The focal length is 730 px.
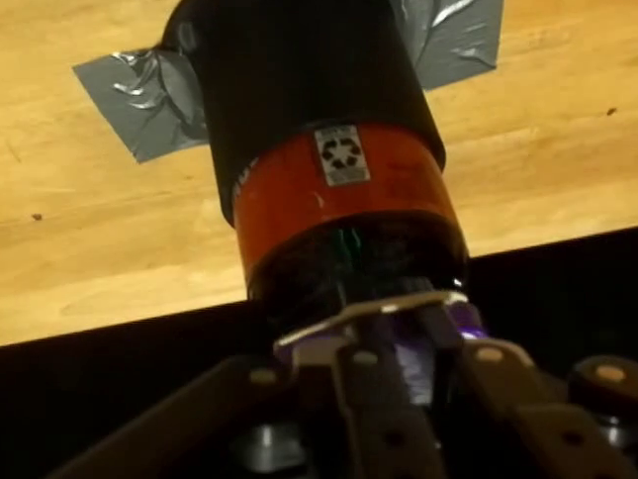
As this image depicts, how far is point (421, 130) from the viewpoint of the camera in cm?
23.7

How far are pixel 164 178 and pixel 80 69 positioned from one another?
8.5cm

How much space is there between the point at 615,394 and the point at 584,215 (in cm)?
38.5

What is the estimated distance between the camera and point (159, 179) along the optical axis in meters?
0.345

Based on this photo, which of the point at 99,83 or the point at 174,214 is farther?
the point at 174,214

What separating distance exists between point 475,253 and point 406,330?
13.62 inches

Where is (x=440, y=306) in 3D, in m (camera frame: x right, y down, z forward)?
(0.025, 0.014, 0.152)

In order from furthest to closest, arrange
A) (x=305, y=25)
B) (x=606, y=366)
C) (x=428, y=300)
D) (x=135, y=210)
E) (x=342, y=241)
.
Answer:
1. (x=135, y=210)
2. (x=305, y=25)
3. (x=342, y=241)
4. (x=428, y=300)
5. (x=606, y=366)

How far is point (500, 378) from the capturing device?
4.88 inches

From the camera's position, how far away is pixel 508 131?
0.375 metres

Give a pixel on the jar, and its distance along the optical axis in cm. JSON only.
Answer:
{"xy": [350, 181], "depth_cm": 21.4}

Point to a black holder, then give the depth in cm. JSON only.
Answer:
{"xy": [301, 52], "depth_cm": 23.2}

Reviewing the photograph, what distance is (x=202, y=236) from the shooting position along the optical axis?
402mm

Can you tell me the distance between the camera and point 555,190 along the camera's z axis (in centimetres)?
44.3

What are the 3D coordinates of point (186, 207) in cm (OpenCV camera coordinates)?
(-6.9, -1.7, 37.1)

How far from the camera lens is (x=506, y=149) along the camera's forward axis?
0.392 metres

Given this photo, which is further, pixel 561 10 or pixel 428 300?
pixel 561 10

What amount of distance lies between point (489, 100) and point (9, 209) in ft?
0.769

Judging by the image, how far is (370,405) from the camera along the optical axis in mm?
108

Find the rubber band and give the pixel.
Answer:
(389, 306)
